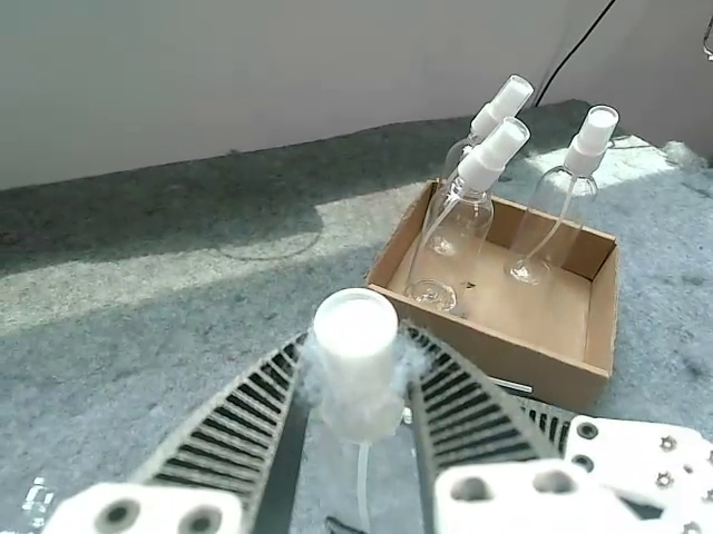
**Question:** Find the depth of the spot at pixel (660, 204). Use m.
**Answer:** Somewhere near 0.525 meters.

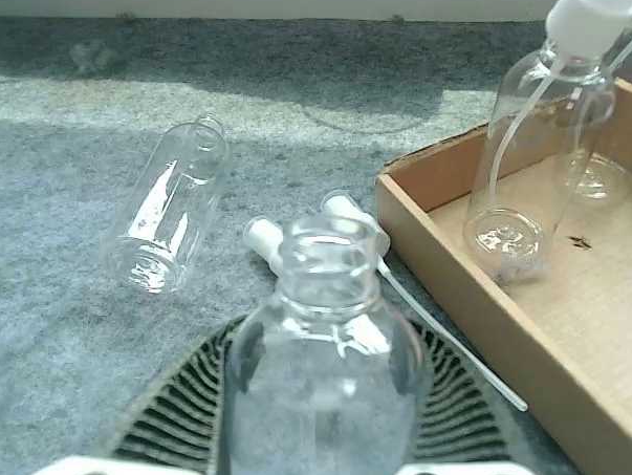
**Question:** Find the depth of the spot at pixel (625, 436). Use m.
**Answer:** Somewhere near 0.136 meters.

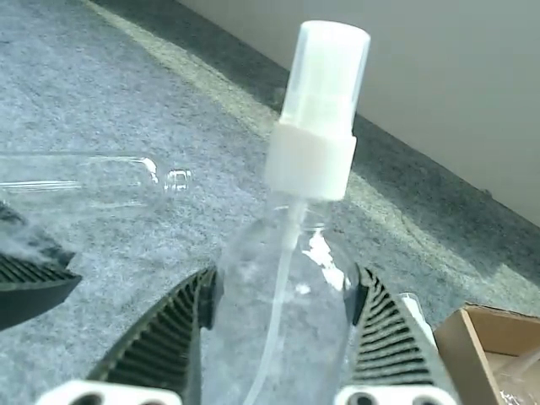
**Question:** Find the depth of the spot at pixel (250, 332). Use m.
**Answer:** Somewhere near 0.100 meters.

